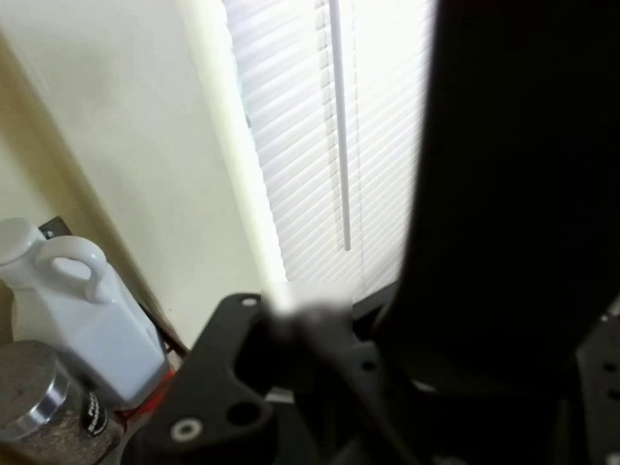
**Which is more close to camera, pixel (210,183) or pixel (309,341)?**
Pixel (309,341)

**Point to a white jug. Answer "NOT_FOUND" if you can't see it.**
(87,319)

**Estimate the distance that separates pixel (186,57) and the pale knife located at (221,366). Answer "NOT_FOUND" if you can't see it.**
NOT_FOUND

